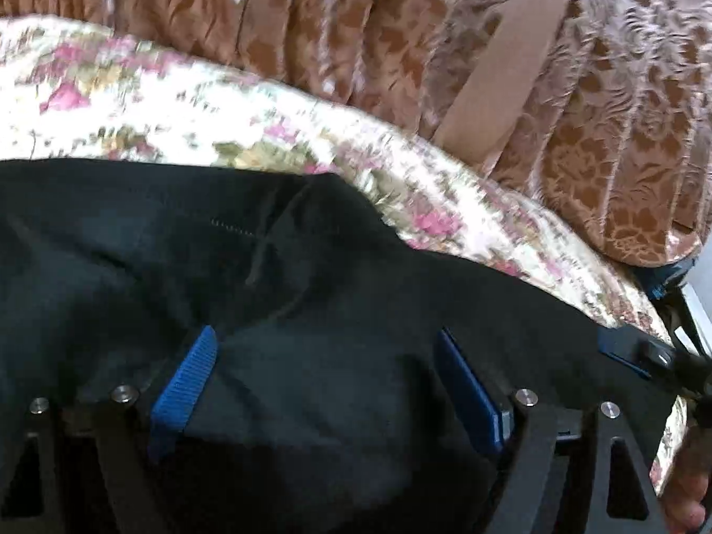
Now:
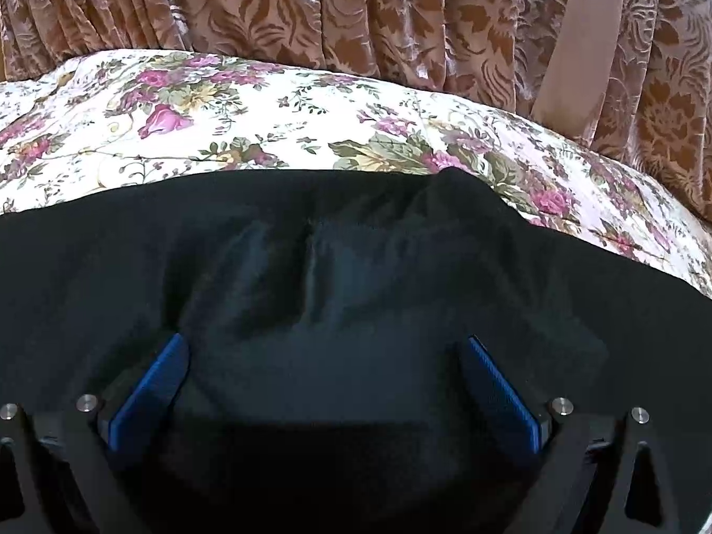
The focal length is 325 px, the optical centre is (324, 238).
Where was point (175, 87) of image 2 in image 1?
[86, 65]
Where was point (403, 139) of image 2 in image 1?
[289, 147]
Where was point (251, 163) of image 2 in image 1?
[133, 152]
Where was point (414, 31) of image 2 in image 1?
[329, 44]
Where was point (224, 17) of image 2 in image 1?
[151, 1]
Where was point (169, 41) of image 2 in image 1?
[94, 18]
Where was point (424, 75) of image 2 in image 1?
[330, 87]
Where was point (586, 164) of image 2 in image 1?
[481, 192]
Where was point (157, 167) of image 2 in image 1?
[46, 145]
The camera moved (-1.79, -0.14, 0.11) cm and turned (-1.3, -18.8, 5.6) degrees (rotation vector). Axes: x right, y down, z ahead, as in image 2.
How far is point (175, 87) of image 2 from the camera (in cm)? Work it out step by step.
Same point in image 1: (86, 65)
Lens distortion: too large to triangulate
Estimated depth ≈ 32.2 cm
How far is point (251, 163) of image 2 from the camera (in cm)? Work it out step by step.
Same point in image 1: (133, 152)
Lens distortion: too large to triangulate
Estimated depth ≈ 21.9 cm
